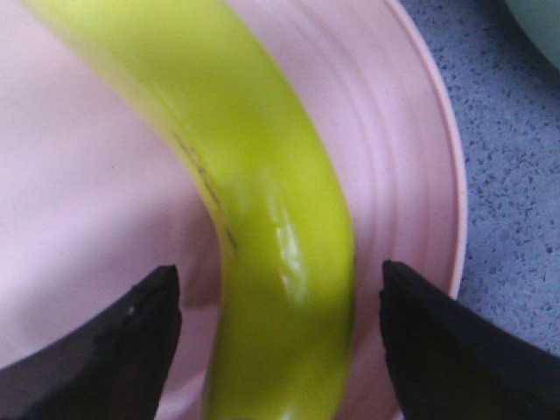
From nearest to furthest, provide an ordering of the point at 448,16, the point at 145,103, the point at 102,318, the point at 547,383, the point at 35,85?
the point at 547,383
the point at 102,318
the point at 145,103
the point at 35,85
the point at 448,16

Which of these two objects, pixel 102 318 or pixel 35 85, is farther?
pixel 35 85

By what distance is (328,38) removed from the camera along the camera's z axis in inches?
5.63

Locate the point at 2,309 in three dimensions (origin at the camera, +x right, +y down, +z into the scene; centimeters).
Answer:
(-7.9, 3.3, 12.3)

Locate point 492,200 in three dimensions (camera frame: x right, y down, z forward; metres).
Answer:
(0.078, 0.003, 0.160)

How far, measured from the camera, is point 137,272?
0.131 m

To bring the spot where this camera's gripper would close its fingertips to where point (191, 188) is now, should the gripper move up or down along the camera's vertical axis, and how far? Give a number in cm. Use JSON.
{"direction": "up", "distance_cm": 3.4}

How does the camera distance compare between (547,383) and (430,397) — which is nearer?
(547,383)

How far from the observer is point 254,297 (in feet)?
0.329

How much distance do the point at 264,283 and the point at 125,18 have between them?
0.067 m

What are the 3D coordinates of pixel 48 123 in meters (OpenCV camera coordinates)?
(-0.071, -0.021, 0.133)

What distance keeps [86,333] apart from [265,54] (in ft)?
0.236

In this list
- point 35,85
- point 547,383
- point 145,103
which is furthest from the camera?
point 35,85

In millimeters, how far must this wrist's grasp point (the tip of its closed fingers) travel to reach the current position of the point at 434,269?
49

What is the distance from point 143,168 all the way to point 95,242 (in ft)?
0.087

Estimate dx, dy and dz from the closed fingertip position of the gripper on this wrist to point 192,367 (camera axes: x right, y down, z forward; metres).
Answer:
(-0.026, 0.019, 0.013)

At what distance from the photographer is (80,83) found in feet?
0.445

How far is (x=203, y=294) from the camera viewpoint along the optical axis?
0.134m

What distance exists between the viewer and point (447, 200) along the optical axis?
0.434ft

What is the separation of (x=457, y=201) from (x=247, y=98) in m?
0.073

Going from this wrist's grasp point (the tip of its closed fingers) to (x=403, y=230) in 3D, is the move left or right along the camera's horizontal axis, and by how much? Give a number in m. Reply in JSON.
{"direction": "right", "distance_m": 0.039}

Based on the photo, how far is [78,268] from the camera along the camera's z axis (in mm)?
129

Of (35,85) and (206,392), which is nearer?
(206,392)

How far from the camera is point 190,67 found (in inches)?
3.83

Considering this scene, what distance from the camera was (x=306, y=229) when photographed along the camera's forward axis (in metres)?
0.099

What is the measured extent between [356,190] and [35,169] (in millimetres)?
100

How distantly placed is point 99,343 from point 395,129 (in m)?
0.106
